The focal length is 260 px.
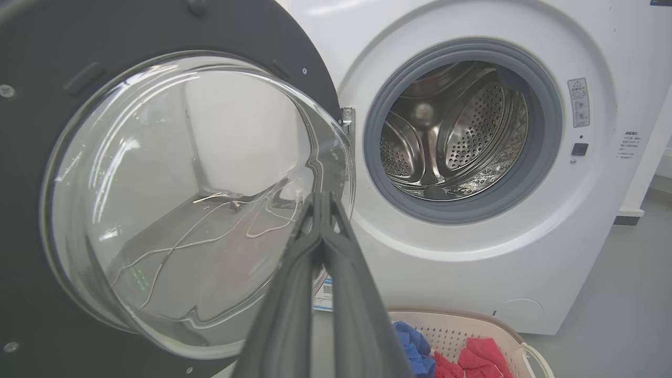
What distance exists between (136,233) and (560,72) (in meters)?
0.608

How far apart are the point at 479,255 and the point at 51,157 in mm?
650

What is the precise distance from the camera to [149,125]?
0.212m

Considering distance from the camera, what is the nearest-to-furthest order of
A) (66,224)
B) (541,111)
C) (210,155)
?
(66,224) < (210,155) < (541,111)

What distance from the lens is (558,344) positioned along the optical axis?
1.965ft

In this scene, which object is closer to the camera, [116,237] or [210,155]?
[116,237]

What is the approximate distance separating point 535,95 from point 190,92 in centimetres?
50.8

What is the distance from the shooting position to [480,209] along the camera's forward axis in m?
0.514

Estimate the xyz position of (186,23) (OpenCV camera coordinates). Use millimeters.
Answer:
(-128, -138, 219)

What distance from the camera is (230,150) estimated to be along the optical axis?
10.62 inches

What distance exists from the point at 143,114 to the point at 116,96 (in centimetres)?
2.1

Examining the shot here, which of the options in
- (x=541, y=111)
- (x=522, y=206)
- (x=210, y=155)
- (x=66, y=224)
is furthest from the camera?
(x=522, y=206)

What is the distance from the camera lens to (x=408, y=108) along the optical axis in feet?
2.686

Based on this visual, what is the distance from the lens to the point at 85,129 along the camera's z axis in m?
0.180

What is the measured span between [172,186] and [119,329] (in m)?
0.142

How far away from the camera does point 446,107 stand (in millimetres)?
783

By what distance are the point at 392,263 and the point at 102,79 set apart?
0.563 metres

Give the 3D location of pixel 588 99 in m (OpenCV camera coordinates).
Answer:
(0.423, -0.137, 0.404)

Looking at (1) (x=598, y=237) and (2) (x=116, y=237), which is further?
(1) (x=598, y=237)

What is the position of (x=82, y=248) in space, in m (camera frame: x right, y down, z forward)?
(-0.195, 0.052, 0.192)

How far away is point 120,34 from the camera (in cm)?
18.5

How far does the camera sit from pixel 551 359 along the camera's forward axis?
0.566 meters

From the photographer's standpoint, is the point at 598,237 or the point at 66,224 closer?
the point at 66,224
